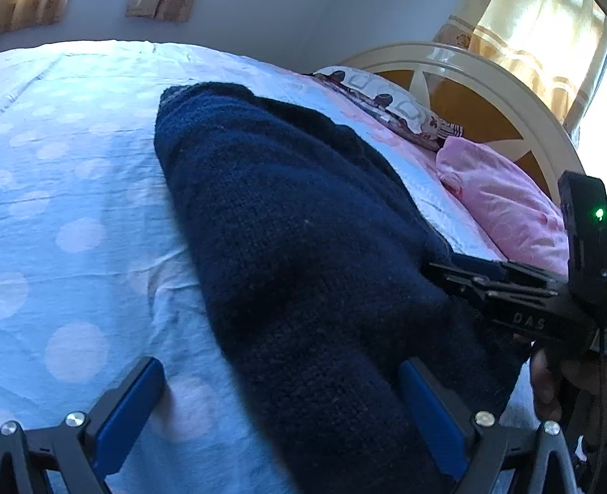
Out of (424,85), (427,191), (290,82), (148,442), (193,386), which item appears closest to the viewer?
(148,442)

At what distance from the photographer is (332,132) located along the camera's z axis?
231 mm

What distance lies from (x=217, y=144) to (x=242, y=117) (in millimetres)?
37

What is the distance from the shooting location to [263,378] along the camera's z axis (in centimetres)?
9.5

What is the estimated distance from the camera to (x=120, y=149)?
19.0 centimetres

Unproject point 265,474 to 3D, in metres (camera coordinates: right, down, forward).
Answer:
(-0.013, 0.090, 0.084)

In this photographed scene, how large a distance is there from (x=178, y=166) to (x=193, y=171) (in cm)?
2.2

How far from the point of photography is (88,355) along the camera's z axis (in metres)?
0.08

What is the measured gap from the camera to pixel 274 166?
14.2 cm

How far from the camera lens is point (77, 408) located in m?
0.07

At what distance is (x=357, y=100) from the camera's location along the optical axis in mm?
947

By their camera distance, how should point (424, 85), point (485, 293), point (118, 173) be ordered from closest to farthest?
point (485, 293)
point (118, 173)
point (424, 85)

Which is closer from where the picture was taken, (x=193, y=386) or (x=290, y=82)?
(x=193, y=386)

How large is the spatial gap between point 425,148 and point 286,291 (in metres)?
0.98

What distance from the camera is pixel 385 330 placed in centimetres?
11.6

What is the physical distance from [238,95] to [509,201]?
0.62m

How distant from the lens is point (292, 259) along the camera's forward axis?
0.11m

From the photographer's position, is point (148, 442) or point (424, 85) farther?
point (424, 85)

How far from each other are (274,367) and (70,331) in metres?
0.09

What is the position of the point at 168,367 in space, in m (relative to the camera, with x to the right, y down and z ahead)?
(-0.057, 0.050, 0.100)

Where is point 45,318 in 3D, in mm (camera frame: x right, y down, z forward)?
(-114, 28, 82)

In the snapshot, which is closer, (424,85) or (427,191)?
(427,191)

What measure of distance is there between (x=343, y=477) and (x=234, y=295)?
0.273ft
